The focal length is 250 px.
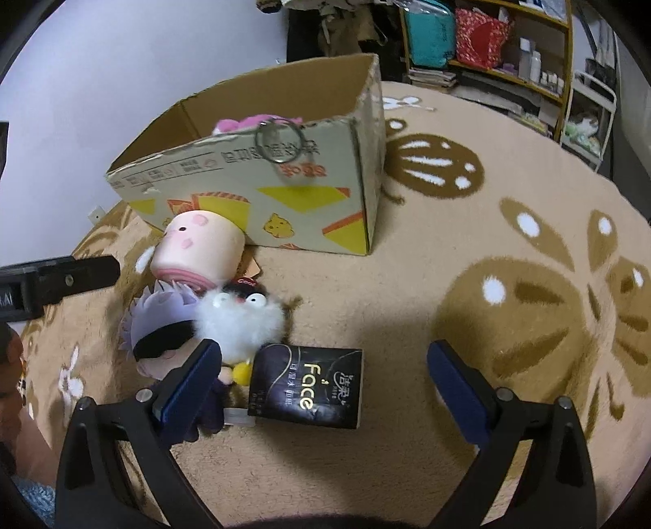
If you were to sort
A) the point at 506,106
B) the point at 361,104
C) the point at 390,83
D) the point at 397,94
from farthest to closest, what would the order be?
1. the point at 506,106
2. the point at 390,83
3. the point at 397,94
4. the point at 361,104

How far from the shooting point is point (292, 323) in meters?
0.170

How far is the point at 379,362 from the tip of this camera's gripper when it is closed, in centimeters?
4.1

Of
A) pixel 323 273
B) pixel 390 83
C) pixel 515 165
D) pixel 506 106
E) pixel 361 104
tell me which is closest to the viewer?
pixel 361 104

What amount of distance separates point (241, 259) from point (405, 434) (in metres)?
0.178

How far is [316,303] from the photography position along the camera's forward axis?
0.174 metres

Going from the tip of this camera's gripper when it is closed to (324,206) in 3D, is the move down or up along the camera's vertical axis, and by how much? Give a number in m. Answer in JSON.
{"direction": "up", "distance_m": 0.074}

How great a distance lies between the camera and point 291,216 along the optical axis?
16.3 centimetres

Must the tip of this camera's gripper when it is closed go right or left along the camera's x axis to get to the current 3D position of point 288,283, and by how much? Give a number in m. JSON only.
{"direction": "left", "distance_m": 0.028}

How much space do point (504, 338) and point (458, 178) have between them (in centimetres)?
15.8

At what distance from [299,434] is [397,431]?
0.194 ft

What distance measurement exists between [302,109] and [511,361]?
0.941 ft

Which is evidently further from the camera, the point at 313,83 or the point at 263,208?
the point at 313,83

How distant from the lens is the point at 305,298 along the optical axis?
17.8cm

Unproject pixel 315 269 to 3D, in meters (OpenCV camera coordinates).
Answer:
(-0.007, 0.000, 0.188)

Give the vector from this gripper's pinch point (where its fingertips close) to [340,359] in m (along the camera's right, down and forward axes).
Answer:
(0.008, 0.013, 0.004)

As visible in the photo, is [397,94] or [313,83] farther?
[397,94]

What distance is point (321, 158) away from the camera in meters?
0.115

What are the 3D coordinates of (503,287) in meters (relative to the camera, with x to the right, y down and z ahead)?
(0.130, 0.012, 0.149)

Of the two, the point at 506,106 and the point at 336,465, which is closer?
the point at 336,465

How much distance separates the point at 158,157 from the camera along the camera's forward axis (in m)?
0.127

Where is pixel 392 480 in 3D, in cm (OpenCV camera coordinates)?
(3.9, 12.4, 10.5)

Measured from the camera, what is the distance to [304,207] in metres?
0.153

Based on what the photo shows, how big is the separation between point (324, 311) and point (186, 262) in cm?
10.1

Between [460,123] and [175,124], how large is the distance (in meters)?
0.382

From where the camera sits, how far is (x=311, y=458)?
0.121 metres

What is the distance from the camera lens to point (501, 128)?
0.266 m
